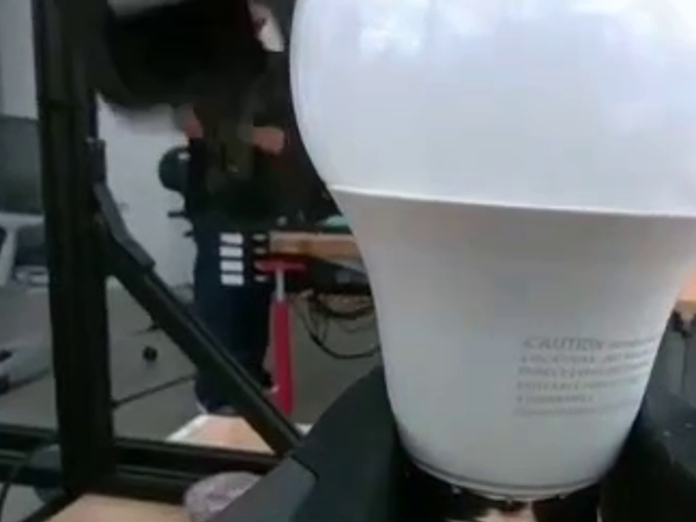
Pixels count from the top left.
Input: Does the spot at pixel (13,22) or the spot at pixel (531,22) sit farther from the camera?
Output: The spot at pixel (13,22)
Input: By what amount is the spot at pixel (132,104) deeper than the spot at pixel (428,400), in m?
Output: 0.082 m
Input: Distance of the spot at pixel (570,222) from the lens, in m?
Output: 0.066 m
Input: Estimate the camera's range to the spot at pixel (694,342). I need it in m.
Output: 1.784 m
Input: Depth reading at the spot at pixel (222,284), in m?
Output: 2.095 m
